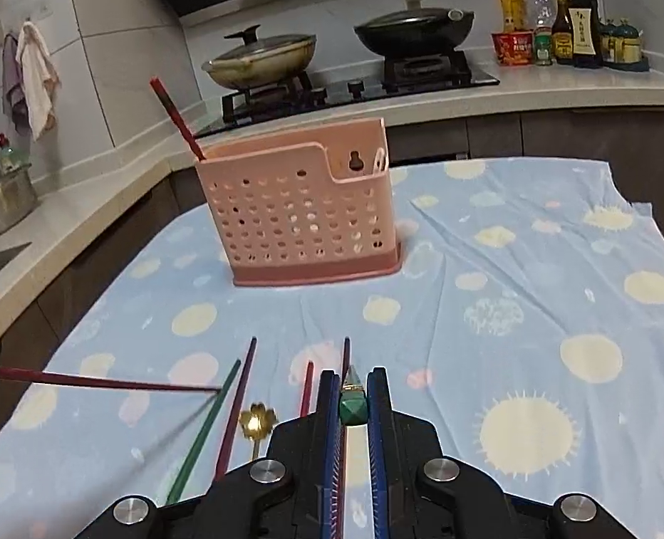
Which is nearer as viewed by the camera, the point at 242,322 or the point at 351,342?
the point at 351,342

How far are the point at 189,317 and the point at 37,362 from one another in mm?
327

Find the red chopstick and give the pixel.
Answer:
(104, 382)

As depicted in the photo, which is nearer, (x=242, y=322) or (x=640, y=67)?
(x=242, y=322)

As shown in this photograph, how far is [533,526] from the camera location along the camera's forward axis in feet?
0.19

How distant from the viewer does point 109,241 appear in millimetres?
752

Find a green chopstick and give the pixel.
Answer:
[353,405]

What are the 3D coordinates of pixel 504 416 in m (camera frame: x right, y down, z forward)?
(0.112, 0.096, 0.263)

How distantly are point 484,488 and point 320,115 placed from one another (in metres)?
0.93

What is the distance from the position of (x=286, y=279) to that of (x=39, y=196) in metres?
1.01

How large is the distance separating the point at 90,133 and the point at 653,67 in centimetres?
151.7

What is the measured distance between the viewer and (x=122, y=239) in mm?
793

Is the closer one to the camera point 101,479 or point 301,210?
point 101,479

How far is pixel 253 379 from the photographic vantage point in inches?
13.68

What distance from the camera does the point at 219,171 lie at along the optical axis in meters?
0.41

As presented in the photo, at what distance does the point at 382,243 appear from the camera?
0.43 m

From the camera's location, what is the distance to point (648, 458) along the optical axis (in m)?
0.20

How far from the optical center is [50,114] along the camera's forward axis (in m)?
0.91

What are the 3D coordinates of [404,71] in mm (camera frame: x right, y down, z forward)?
(186, -525, 1078)
